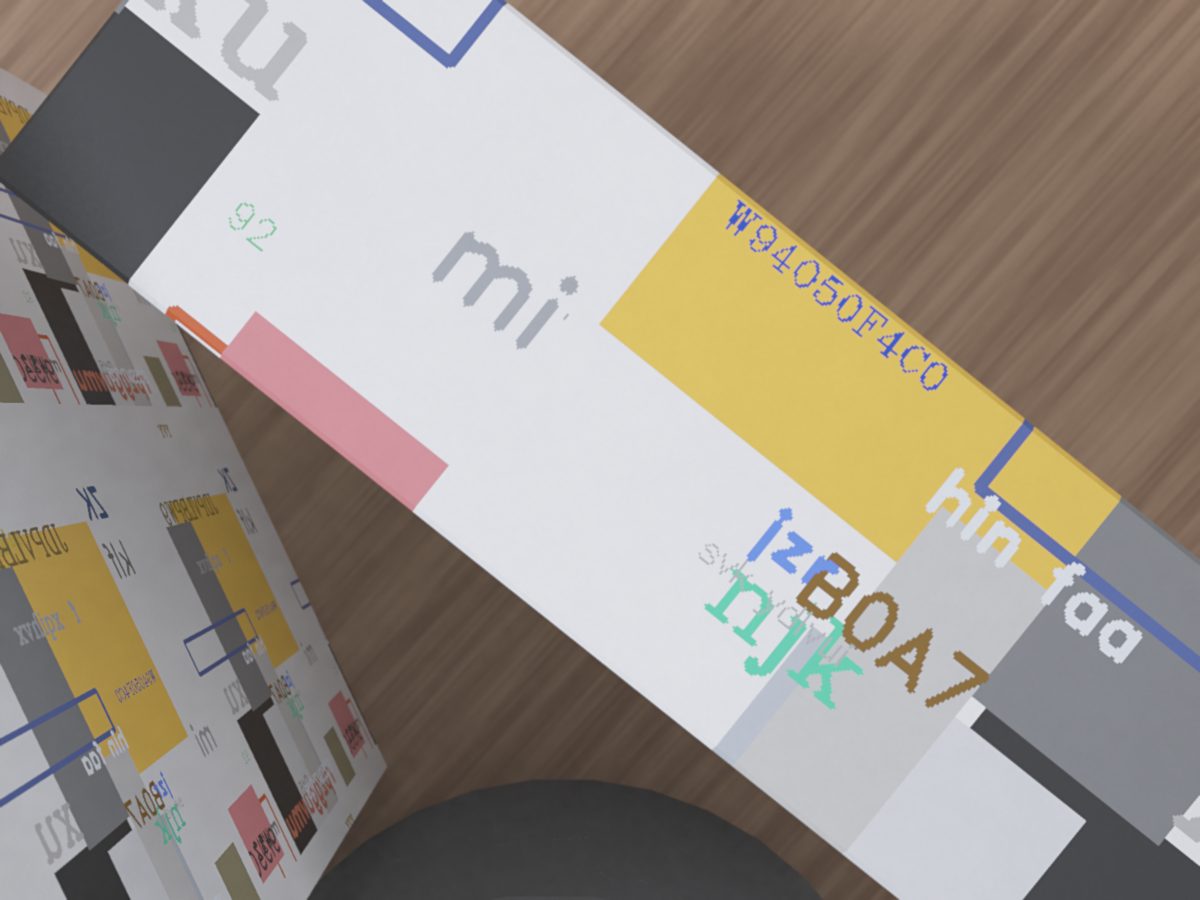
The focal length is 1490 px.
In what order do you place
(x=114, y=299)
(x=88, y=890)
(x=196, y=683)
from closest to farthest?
1. (x=88, y=890)
2. (x=196, y=683)
3. (x=114, y=299)

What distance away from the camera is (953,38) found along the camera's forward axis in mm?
354

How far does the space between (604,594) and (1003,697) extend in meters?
0.054

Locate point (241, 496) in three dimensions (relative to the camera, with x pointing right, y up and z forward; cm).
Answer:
(-8.2, -1.1, 33.9)

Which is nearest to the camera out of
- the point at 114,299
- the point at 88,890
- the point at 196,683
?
the point at 88,890

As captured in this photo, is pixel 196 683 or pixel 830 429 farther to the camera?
pixel 196 683

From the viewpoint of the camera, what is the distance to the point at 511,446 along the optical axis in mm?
194

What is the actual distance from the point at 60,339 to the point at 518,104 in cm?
11.6

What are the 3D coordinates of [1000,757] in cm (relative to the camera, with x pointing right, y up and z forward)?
(5.2, -4.0, 19.5)

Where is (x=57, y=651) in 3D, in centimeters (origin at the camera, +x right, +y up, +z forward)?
(-7.5, -2.8, 20.6)

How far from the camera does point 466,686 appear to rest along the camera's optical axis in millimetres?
357

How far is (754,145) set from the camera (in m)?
0.354

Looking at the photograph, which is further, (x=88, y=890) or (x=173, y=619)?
(x=173, y=619)

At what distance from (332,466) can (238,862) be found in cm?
13.5

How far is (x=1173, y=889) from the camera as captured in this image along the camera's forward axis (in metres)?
0.196

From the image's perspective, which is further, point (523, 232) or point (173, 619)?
point (173, 619)

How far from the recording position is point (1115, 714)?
19.5cm

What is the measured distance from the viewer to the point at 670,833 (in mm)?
320

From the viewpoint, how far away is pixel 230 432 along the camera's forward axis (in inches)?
14.01

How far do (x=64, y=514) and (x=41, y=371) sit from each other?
0.032 metres

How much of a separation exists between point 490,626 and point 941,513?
0.180m

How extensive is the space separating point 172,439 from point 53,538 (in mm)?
86

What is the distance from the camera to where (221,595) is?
0.954 ft
